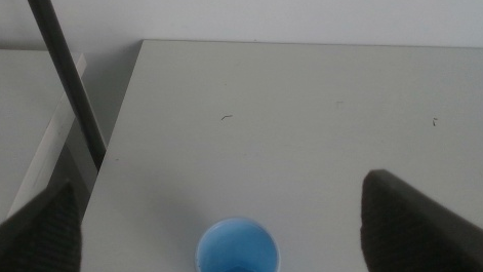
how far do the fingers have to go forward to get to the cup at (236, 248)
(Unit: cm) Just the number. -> 24
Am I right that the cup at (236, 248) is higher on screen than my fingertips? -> no
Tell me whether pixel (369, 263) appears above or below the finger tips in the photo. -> below
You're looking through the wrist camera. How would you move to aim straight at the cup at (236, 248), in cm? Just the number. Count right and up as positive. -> (2, -22)
